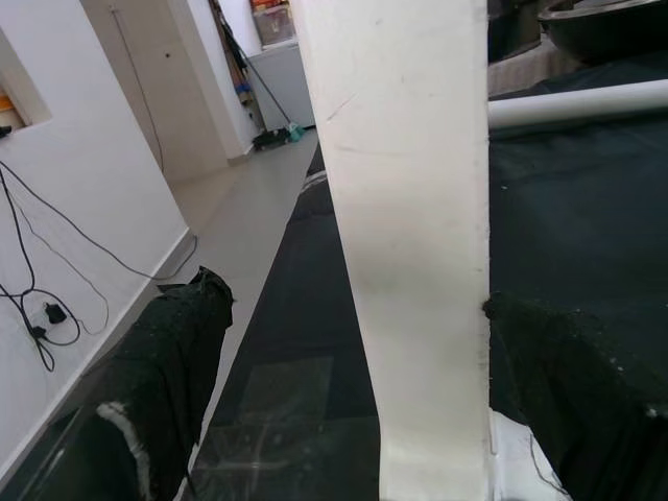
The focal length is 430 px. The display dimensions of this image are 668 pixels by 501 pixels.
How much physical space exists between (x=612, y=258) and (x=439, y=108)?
260mm

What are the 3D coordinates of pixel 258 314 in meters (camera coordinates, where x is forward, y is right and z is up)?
(0.321, -0.060, -0.049)

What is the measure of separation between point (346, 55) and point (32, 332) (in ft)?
4.546

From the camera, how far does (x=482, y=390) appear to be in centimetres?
12.2

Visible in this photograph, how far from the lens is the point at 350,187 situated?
94mm

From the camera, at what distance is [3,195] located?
112.9 cm

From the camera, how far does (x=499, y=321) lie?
0.093 meters

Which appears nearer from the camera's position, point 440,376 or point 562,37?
point 440,376

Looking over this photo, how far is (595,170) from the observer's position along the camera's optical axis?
0.396 meters

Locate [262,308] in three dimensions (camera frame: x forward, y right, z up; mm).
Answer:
(327, -57, -45)

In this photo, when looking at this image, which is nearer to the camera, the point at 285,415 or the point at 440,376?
the point at 440,376

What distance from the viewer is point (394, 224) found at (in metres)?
0.095

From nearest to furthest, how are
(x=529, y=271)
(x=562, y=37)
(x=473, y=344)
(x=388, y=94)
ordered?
(x=388, y=94) < (x=473, y=344) < (x=529, y=271) < (x=562, y=37)

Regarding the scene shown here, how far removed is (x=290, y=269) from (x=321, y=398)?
0.153 m

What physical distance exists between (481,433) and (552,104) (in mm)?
463

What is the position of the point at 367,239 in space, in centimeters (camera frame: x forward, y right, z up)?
(9.8, 0.7, 0.2)

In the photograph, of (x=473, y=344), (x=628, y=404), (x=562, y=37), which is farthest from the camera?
(x=562, y=37)

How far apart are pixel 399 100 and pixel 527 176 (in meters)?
0.385

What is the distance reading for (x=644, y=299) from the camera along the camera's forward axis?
24.3 centimetres

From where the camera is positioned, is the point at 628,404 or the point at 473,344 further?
the point at 473,344

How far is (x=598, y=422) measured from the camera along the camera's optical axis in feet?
0.214

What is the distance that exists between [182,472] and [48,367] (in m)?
1.401

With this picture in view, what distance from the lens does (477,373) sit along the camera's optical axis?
0.387ft
